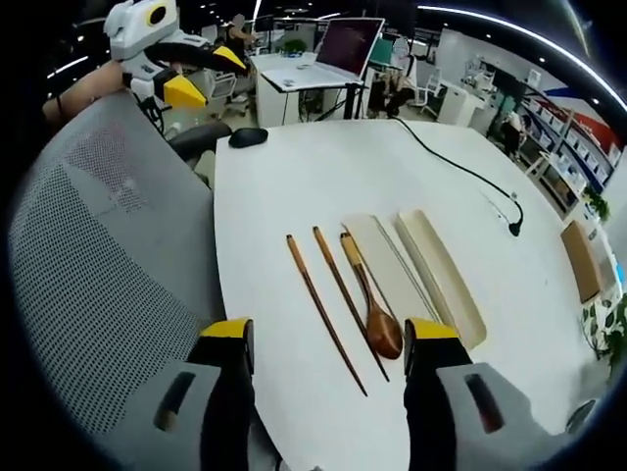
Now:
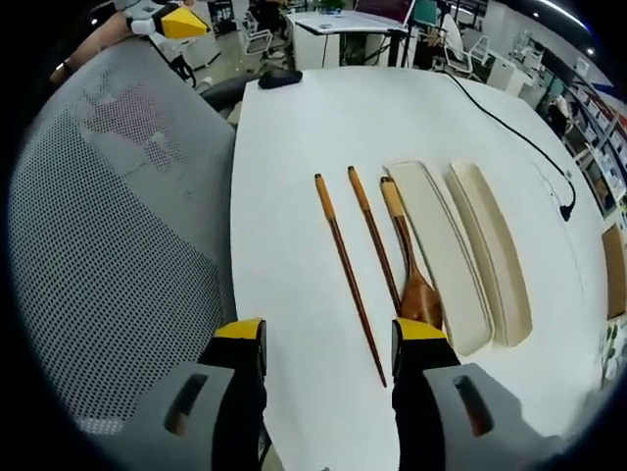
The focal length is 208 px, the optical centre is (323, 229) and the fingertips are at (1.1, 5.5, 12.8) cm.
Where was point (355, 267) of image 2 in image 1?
[327, 309]
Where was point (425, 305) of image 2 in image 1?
[386, 329]
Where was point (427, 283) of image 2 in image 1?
[385, 312]
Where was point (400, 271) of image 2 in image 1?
[362, 307]
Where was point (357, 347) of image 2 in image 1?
[336, 367]
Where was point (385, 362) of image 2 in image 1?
[363, 377]
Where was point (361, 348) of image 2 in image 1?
[341, 368]
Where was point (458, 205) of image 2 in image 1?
[406, 247]
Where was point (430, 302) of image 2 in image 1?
[390, 327]
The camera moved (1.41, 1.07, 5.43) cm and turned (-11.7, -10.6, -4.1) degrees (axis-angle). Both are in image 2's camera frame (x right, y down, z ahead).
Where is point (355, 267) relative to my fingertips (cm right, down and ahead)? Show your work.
Same point in image 1: (327, 309)
Lens distortion: small
Corrected for the turn = (327, 309) rotated by (11.7, 10.6, 4.1) degrees = (361, 266)
Parallax in x = 361 - 355 = 6 px, too small to triangulate
Estimated depth: about 19.0 cm
Right of the camera = (x - centre x) * depth / focal length = (355 - 323) * 19.0 / 208 = 2.9 cm
Down from the camera = (y - centre y) * depth / focal length = (267 - 229) * 19.0 / 208 = 3.5 cm
From the fingertips = (right, down, depth) - fingertips = (2.9, 3.5, 19.0) - (1.1, 5.5, 12.8) = (1.8, -2.0, 6.2) cm
Between the fingers? no
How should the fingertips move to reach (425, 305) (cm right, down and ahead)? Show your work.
Same point in image 1: (386, 329)
Lens distortion: too large to triangulate
Estimated depth: about 16.0 cm
Right of the camera: about 9.1 cm
Down from the camera: about 6.7 cm
From the fingertips = (right, down, depth) - fingertips = (9.1, 6.7, 16.0) - (1.1, 5.5, 12.8) = (8.0, 1.2, 3.2) cm
Between the fingers? no
